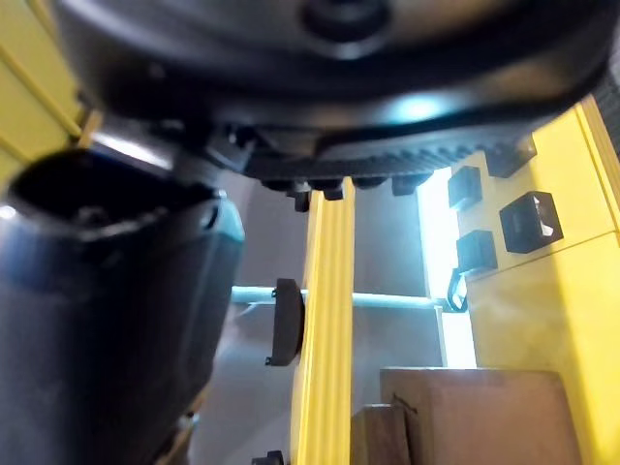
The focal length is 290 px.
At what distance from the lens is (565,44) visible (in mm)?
42

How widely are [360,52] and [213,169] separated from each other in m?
0.04

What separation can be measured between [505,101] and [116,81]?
0.07m

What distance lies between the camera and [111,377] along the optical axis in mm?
54

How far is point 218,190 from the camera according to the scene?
0.227 feet

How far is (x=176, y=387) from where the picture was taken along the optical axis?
0.07m

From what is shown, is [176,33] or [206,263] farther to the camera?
[206,263]

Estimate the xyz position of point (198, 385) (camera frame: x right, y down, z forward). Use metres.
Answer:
(-0.034, 0.042, 0.084)

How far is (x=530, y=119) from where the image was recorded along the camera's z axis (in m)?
0.05

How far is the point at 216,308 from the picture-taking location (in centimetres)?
8.0

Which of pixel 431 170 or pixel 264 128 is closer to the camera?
pixel 264 128

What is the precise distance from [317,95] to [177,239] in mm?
38

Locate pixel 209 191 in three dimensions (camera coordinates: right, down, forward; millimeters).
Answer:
(-23, -10, 65)

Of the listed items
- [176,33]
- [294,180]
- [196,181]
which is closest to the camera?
[176,33]

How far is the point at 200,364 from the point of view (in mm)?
82

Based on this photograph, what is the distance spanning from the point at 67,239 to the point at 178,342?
0.04 m

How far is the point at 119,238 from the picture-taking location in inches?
1.82

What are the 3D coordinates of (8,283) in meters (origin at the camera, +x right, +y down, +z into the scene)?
(-0.046, 0.007, 0.043)

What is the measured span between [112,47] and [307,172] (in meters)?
0.04

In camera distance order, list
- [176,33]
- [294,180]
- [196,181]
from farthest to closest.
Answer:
[294,180]
[196,181]
[176,33]

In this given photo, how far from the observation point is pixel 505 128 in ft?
0.18

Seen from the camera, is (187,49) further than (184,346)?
No
